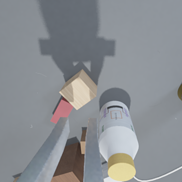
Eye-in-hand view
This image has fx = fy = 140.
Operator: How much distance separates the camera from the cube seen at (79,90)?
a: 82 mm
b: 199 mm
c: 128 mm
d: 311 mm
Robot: b
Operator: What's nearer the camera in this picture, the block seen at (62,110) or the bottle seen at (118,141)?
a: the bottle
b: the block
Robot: a
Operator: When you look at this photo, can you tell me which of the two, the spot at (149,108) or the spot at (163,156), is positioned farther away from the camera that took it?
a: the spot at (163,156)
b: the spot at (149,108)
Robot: a
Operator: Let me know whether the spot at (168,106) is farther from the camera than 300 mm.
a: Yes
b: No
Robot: b
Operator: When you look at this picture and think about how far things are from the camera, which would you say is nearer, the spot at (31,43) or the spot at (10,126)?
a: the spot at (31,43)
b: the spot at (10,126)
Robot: a
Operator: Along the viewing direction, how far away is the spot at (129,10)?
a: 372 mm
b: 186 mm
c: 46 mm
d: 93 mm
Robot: b
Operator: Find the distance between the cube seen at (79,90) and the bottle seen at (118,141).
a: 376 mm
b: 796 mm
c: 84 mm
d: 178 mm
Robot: c
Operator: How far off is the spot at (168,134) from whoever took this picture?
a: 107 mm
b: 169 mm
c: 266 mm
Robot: c
